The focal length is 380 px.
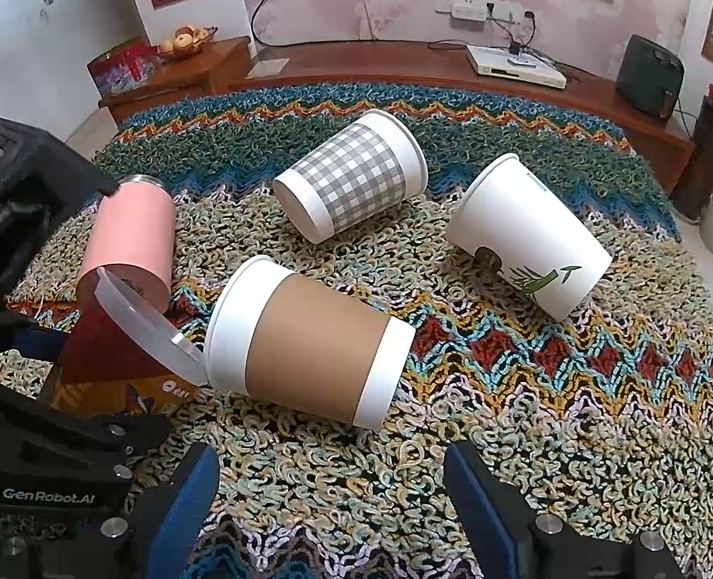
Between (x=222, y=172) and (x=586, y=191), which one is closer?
(x=586, y=191)

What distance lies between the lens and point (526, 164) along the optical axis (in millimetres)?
313

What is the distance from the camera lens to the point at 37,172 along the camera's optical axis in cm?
6.6

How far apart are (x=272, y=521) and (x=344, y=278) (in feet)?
0.50

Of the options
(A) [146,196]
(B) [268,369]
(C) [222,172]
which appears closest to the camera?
(B) [268,369]

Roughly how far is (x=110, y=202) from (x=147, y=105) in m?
1.21

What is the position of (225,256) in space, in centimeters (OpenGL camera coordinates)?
(-9.4, 2.6, -26.7)

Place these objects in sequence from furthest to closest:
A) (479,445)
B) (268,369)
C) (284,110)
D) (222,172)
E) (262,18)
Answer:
(262,18)
(284,110)
(222,172)
(479,445)
(268,369)

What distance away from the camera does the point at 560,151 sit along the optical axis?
32.7 centimetres

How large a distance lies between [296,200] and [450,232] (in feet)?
0.31

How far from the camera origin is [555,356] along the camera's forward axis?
20.7 centimetres

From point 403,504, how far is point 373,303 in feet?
0.39

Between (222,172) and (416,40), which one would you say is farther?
(416,40)

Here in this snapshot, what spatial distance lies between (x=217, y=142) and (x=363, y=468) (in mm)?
345

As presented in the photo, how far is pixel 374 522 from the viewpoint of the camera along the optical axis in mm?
161

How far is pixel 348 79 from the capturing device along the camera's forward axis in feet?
3.74

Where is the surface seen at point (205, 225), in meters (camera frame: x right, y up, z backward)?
(-0.119, 0.054, -0.290)

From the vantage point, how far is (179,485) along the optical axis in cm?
8.2

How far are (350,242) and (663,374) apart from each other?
0.24 metres

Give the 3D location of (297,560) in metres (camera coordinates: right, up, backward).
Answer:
(-0.028, -0.131, -0.152)

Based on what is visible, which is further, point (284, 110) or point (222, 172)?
point (284, 110)

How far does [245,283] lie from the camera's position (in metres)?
0.17

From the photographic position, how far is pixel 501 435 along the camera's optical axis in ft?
0.60
